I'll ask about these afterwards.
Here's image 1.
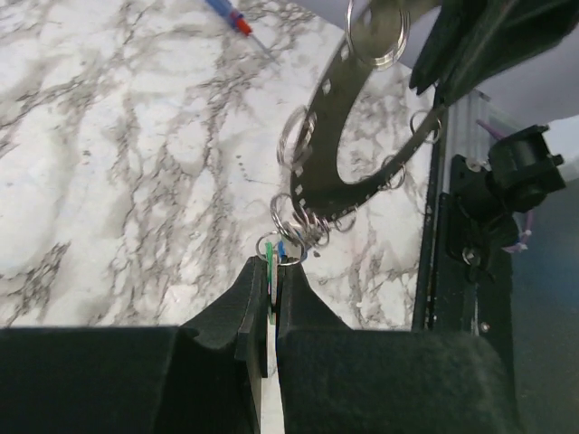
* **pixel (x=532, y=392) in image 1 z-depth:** 44.3 centimetres.
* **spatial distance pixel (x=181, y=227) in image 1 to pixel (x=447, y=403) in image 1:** 37.3 centimetres.
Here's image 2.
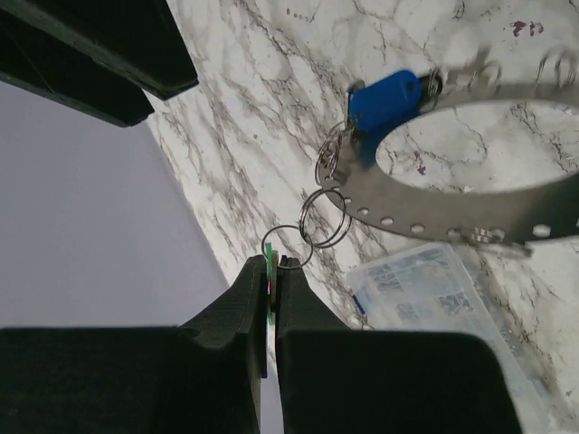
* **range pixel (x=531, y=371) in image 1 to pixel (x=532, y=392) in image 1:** 2.7 centimetres.
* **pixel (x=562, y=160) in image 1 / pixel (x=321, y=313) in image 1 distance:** 44.7 centimetres.
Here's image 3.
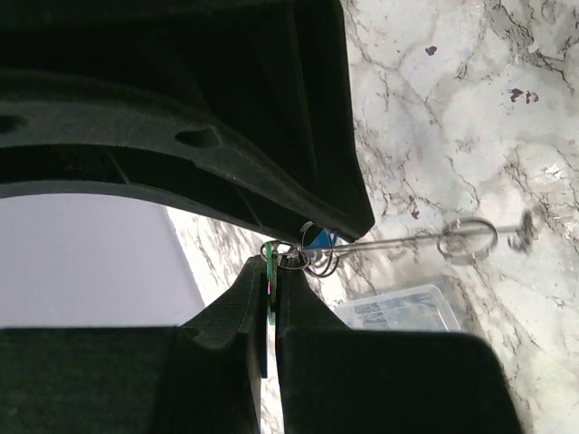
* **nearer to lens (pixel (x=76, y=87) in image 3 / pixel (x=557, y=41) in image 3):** Pixel (x=76, y=87) in image 3.
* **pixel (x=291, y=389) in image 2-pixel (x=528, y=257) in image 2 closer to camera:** Pixel (x=291, y=389) in image 2.
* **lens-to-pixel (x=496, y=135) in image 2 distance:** 29.4 centimetres.
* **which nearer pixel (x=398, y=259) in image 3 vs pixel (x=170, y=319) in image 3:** Pixel (x=398, y=259) in image 3.
